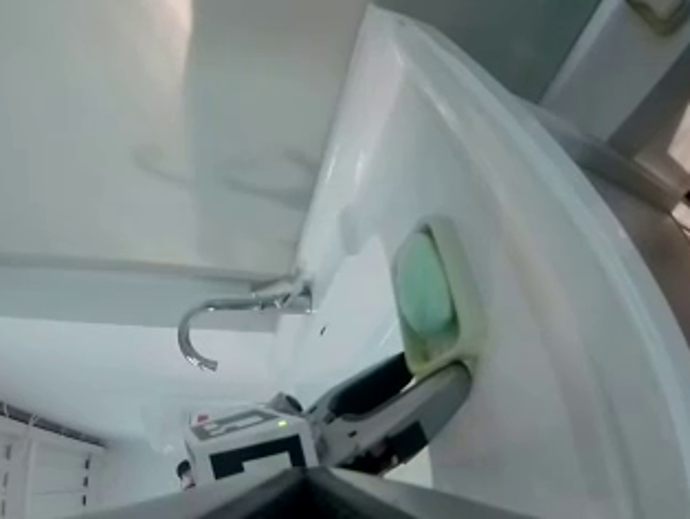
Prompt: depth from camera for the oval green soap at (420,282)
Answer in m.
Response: 0.260

